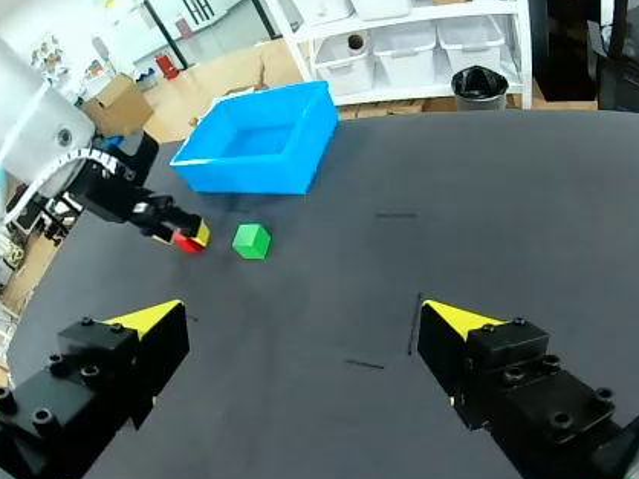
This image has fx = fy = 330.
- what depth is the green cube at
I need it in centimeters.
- The green cube sits about 35.9 cm away.
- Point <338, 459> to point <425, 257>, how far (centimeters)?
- Roughly 20.1 cm in a straight line.
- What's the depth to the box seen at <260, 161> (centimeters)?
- 37.5 cm from the camera.
